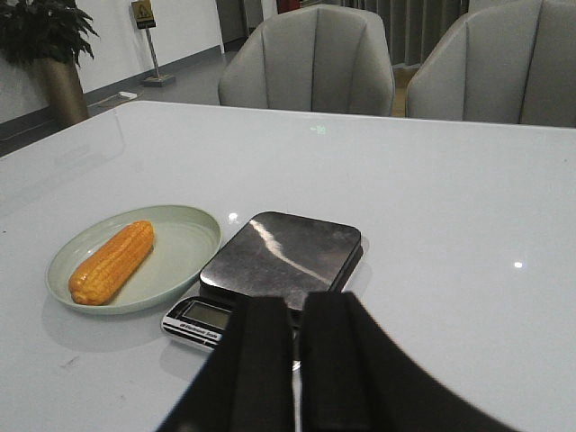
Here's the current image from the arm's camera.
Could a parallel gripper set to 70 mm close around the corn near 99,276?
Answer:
Yes.
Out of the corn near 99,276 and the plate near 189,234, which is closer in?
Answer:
corn
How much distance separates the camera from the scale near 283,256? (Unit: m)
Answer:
0.46
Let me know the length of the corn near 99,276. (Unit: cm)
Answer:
13
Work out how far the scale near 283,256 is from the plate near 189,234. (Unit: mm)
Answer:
164
